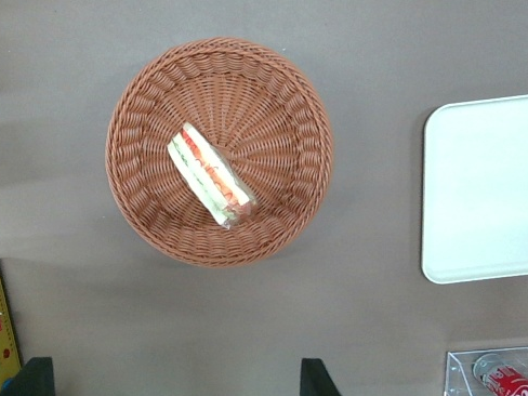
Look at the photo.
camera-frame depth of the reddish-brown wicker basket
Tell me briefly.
Somewhere near 55.9 cm.
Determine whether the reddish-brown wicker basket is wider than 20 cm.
Yes
